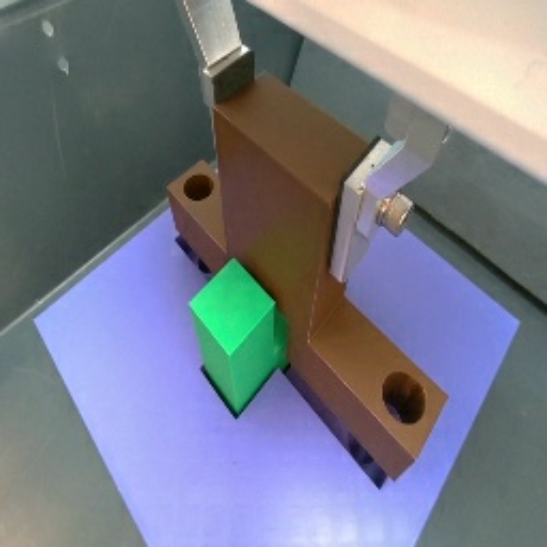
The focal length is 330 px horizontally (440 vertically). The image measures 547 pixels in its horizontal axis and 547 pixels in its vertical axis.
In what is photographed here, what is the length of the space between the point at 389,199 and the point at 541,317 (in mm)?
273

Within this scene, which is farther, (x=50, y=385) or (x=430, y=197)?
(x=430, y=197)

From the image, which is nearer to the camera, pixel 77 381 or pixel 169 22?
pixel 77 381

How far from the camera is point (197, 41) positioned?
0.410ft

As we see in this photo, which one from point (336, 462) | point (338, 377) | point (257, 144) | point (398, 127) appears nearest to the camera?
point (398, 127)

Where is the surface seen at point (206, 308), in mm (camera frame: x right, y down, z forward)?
(-29, 13, 159)

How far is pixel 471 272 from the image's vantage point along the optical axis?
1.009 ft

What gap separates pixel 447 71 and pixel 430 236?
0.953ft

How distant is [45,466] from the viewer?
0.227m

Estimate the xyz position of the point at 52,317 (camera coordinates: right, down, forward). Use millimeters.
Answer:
(-142, 22, 218)

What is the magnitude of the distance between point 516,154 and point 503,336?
0.634 feet

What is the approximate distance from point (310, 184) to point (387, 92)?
0.927 ft

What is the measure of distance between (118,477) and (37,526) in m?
0.086

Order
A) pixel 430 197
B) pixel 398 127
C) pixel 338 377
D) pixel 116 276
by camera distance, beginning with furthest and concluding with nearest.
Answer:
pixel 430 197
pixel 116 276
pixel 338 377
pixel 398 127

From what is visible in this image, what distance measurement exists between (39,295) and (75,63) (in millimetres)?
148

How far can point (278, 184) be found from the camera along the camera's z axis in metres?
0.121

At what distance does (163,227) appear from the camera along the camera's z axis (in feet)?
0.838

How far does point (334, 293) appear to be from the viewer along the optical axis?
15.7cm

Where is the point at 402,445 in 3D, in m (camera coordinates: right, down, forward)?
(0.057, 0.055, 0.140)

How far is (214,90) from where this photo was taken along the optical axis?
12.9 centimetres

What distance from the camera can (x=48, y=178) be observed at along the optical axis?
264mm

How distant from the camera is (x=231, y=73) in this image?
0.131m

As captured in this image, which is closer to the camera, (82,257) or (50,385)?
(50,385)
